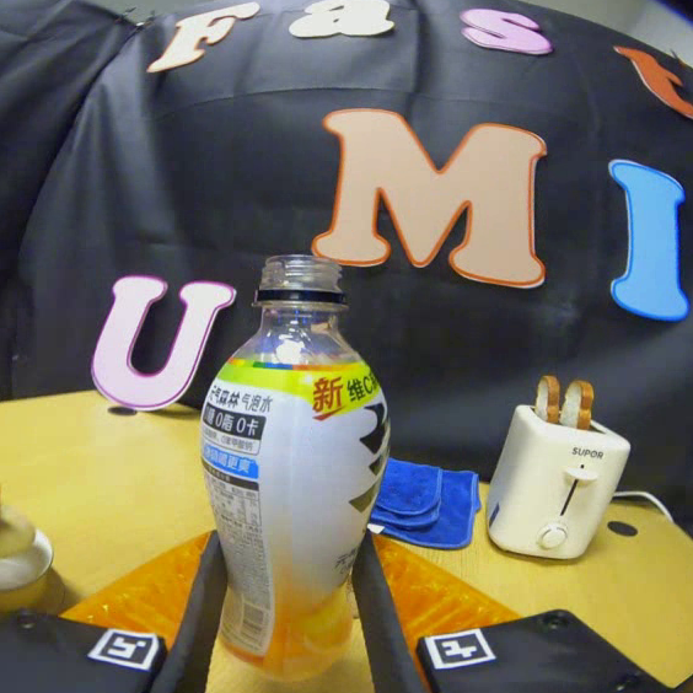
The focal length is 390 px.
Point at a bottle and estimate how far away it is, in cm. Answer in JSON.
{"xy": [295, 423], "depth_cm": 9.3}
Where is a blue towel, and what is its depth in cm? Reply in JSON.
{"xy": [447, 537], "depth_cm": 37.8}
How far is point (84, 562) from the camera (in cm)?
25.0
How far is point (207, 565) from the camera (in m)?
0.11
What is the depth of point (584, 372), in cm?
48.7
